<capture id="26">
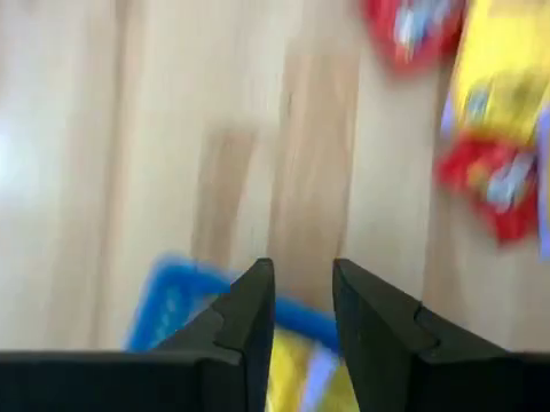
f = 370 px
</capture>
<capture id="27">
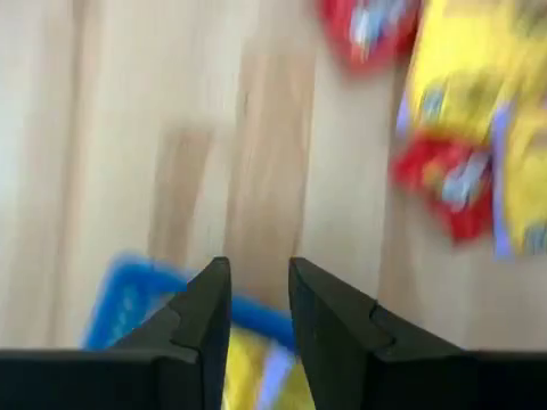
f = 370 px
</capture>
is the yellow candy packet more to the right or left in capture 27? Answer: Right.
